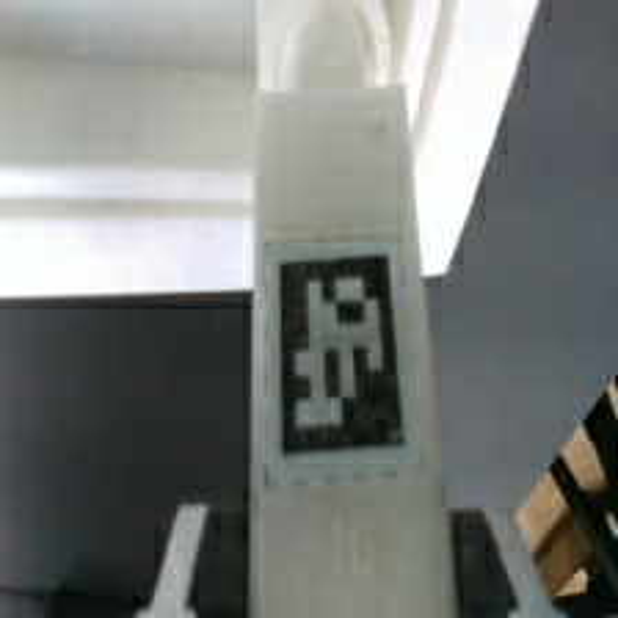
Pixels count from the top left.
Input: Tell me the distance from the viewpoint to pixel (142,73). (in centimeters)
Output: Around 13.3 centimeters.
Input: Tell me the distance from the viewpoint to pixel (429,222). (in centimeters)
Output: Around 13.8 centimeters.
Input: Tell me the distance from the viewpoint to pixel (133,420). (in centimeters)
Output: Around 23.5 centimeters.
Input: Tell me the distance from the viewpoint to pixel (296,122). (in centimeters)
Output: Around 8.3 centimeters.
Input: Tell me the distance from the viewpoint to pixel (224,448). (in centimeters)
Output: Around 26.0 centimeters.
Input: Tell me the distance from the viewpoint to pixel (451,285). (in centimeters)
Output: Around 20.5 centimeters.
